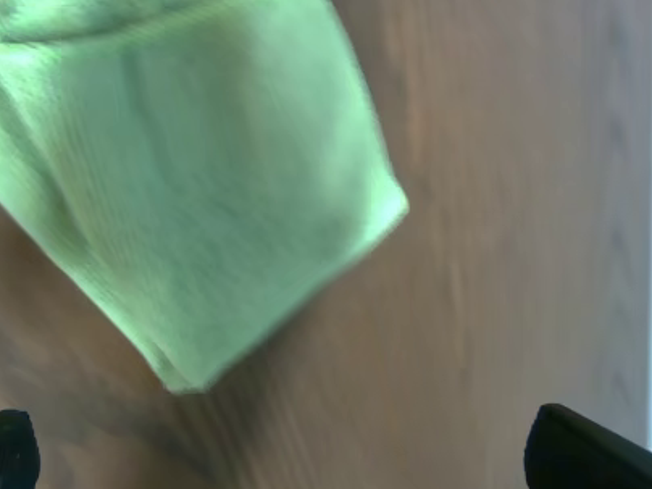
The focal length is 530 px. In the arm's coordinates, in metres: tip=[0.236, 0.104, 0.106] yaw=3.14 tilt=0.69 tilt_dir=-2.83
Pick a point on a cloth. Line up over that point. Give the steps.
Cloth: pixel (136, 86)
Going straight down, the gripper lands at: (69, 277)
Error right in the image ~ 0.017 m
Error up in the image ~ 0.063 m
Image right, in the arm's axes = (cos(yaw), sin(yaw)) = (cos(3.14), sin(3.14)) = (-1.000, 0.002)
Image up, in the arm's axes = (-sin(yaw), cos(yaw)) = (-0.002, -1.000)
Move = error right * image right + error up * image up = 0.017 * (-1.000, 0.002) + 0.063 * (-0.002, -1.000) = (-0.017, -0.063) m
Goal = tip + move = (0.236, 0.104) + (-0.017, -0.063) = (0.219, 0.041) m
Distance to move = sqrt((-0.017)**2 + (-0.063)**2) = 0.065 m
Lined up before the move (within 0.02 m)? 0.065 >= 0.02, so no
